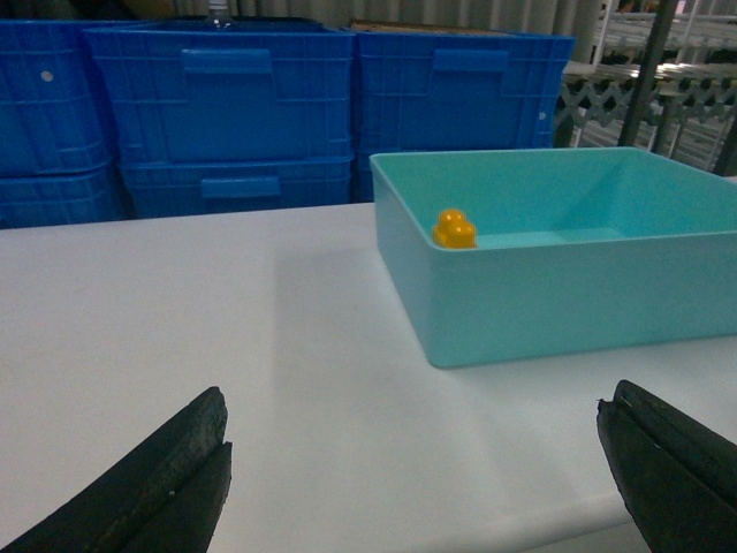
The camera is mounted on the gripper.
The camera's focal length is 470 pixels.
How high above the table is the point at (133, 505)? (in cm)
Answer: 16.3 cm
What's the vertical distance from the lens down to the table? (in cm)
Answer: 22.4 cm
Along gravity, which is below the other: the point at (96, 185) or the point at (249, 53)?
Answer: the point at (96, 185)
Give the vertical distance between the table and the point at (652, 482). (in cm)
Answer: 15.1 cm
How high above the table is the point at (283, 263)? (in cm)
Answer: 0.0 cm
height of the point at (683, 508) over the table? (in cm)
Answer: 15.4 cm
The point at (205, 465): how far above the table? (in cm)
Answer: 15.3 cm
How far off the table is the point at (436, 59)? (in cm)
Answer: 17.9 cm
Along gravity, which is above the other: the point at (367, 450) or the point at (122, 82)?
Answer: the point at (122, 82)
